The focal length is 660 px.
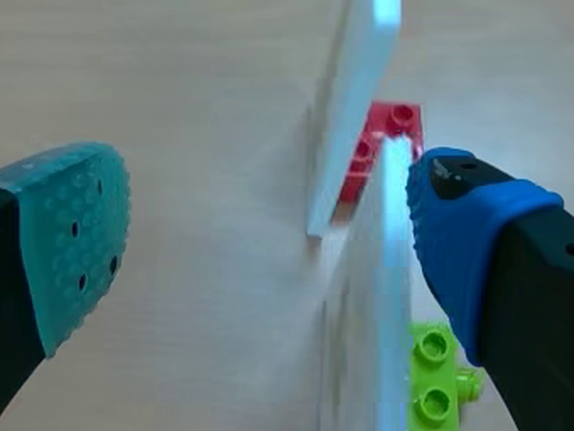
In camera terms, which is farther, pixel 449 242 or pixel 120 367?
pixel 120 367

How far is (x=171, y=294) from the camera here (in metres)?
0.236

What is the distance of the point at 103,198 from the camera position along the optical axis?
0.441ft

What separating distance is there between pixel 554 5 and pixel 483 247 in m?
0.240

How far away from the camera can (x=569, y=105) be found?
0.278 m

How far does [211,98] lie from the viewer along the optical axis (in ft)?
0.884

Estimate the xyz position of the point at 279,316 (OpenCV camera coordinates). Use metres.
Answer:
(-0.002, 0.035, 0.236)

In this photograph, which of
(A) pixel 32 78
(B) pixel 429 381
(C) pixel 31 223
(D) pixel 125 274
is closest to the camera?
(C) pixel 31 223

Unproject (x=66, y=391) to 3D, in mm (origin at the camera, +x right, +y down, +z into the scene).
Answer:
(-70, 56, 221)

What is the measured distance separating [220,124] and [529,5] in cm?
15.9

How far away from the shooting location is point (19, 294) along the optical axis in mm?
113

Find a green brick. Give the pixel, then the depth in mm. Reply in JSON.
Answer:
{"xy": [436, 382], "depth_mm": 214}

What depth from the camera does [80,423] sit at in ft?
0.714

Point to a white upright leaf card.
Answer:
(360, 345)

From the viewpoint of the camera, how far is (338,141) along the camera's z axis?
0.180 m

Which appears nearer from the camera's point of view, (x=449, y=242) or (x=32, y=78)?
(x=449, y=242)

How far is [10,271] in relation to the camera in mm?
110

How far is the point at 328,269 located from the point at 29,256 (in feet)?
0.467

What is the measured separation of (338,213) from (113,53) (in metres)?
0.116
